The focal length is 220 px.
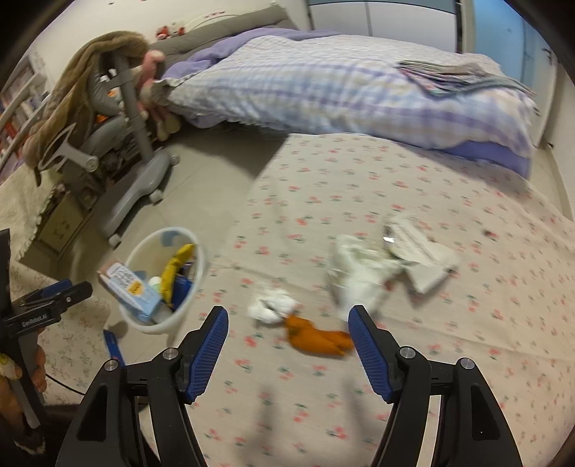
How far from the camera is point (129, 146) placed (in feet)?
3.752

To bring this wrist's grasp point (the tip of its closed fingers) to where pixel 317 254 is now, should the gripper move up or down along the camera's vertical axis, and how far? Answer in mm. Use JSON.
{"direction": "up", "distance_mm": 35}

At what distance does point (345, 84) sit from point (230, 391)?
0.564 metres

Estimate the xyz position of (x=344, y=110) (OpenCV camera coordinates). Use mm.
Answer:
(115, -295, 382)

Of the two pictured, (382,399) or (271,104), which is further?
(271,104)

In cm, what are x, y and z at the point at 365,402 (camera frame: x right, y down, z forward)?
(6.9, 13.7, 16.0)

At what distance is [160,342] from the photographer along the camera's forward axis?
562 mm

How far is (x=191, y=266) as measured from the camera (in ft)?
1.153

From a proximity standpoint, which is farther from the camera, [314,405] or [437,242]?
[437,242]

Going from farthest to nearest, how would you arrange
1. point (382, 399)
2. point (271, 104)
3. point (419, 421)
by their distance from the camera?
1. point (271, 104)
2. point (382, 399)
3. point (419, 421)

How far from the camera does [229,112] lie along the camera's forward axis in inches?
26.60

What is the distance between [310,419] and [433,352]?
134mm

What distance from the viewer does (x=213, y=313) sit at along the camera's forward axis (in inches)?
4.04

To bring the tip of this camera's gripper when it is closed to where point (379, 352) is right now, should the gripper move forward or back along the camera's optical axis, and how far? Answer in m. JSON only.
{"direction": "back", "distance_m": 0.055}

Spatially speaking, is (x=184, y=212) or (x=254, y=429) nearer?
(x=254, y=429)

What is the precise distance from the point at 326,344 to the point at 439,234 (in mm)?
192

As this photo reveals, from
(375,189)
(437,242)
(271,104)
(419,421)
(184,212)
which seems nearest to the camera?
(419,421)

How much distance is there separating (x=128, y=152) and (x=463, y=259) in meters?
1.807

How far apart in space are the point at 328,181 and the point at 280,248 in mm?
125

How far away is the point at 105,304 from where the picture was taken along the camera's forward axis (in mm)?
503

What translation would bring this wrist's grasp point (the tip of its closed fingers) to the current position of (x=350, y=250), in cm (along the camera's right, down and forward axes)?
(5.4, -3.9, 6.6)

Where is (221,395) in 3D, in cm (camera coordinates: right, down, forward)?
(-7.0, 14.7, 18.7)

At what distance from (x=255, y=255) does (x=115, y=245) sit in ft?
3.275

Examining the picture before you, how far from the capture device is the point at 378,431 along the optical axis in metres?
0.141

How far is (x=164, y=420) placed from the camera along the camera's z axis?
0.042 meters

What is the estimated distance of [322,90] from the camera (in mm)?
404

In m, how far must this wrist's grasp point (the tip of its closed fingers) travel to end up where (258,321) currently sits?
0.105
